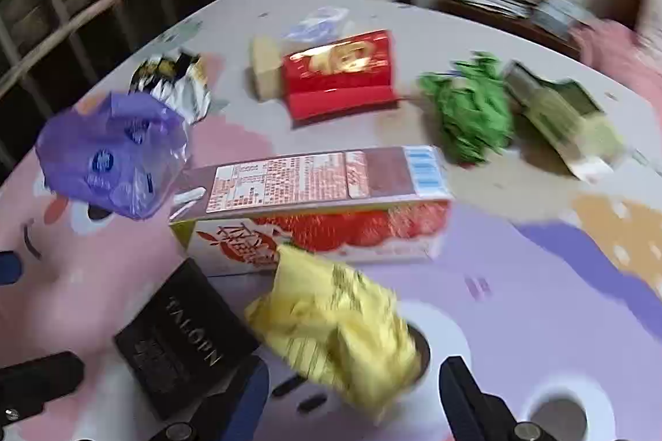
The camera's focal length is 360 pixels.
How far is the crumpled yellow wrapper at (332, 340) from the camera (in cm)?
14.5
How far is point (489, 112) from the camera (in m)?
0.212
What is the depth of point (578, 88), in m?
0.231
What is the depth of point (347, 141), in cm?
25.4
